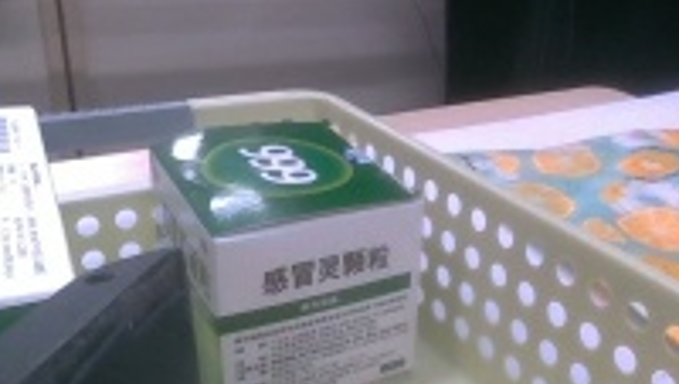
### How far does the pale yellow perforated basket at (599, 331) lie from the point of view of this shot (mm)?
Depth: 220 millimeters.

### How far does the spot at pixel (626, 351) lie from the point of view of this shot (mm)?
Depth: 217 millimeters.

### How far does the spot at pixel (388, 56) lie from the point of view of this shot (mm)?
Depth: 1904 millimeters.

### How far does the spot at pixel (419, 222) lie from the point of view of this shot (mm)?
Depth: 263 millimeters.

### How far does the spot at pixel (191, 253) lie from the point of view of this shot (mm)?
Depth: 259 millimeters.

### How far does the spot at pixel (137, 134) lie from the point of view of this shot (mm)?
Depth: 326 millimeters.

